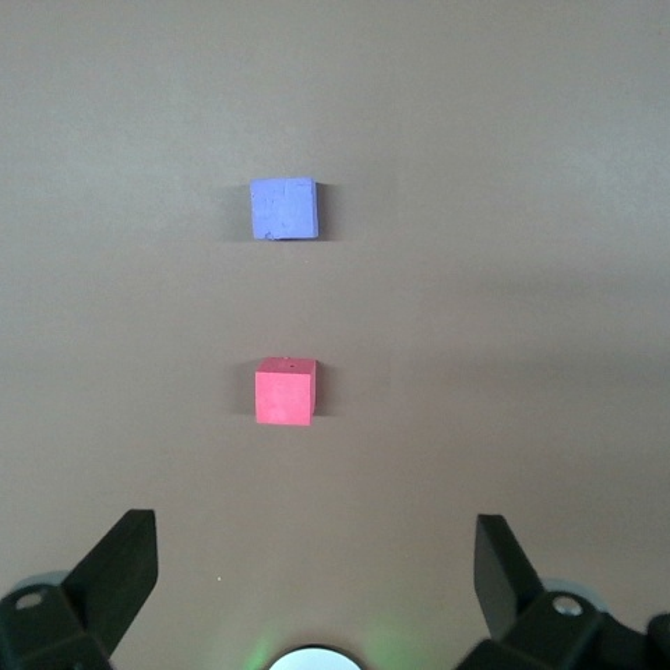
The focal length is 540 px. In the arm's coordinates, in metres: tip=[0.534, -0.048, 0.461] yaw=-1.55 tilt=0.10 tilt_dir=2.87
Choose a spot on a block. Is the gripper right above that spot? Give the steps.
Block: pixel (285, 380)
Where the gripper would land: (353, 320)
Error right in the picture ≈ -0.072 m
Error up in the picture ≈ -0.055 m
Picture right, in the arm's axes = (cos(yaw), sin(yaw)) = (cos(-1.55), sin(-1.55)) = (0.021, -1.000)
Picture up, in the arm's axes = (-sin(yaw), cos(yaw)) = (1.000, 0.021)
Move = error right × picture right + error up × picture up = -0.072 × (0.021, -1.000) + (-0.055) × (1.000, 0.021) = (-0.057, 0.071) m
New position = tip + move = (0.534, -0.048) + (-0.057, 0.071) = (0.477, 0.023) m
Distance to move = √((-0.057)² + 0.071²) = 0.091 m
Lined up (within 0.02 m)? 0.091 ≥ 0.02, so no
